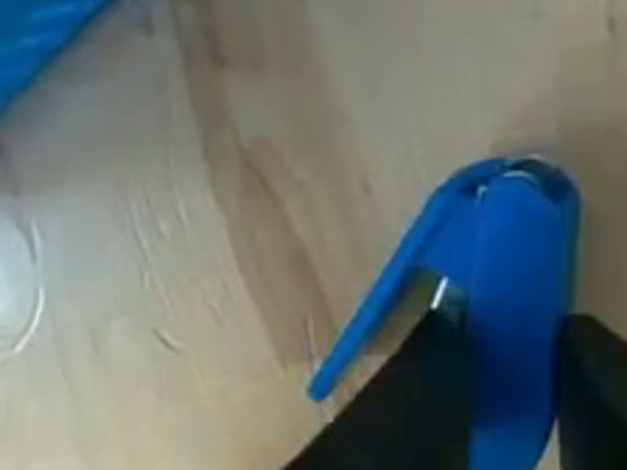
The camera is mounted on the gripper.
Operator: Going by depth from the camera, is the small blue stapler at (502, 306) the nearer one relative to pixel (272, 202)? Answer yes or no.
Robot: Yes.
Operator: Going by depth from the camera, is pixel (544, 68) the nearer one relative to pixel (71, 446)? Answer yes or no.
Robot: Yes.
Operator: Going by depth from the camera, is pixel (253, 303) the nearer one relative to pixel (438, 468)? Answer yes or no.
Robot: No.
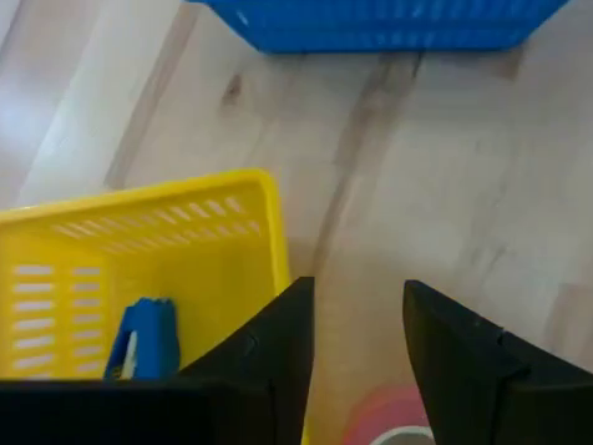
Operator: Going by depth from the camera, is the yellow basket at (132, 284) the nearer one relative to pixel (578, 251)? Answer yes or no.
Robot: No.
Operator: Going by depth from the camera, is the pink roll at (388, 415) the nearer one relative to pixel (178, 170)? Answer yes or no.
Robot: Yes.
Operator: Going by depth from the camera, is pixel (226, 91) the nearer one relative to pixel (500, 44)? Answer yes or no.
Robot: No.
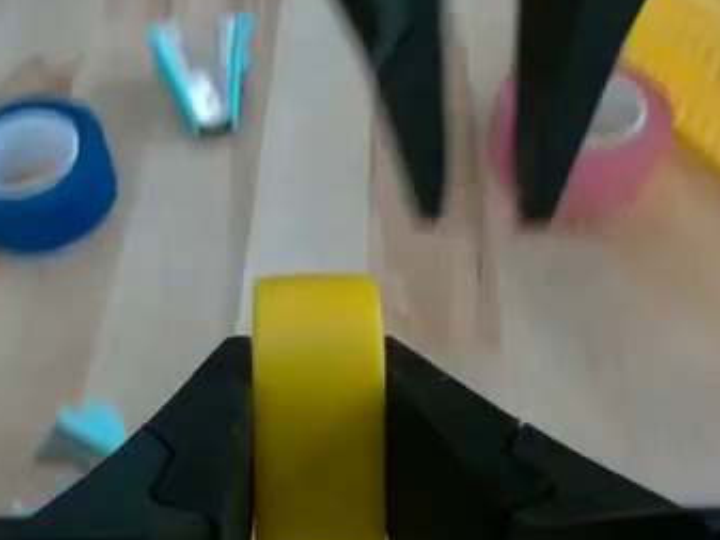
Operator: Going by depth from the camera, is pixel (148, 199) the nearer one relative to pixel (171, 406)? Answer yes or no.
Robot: No.
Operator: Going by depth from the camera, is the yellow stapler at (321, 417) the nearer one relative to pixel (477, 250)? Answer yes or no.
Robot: Yes.
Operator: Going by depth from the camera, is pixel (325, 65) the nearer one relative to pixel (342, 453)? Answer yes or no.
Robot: No.
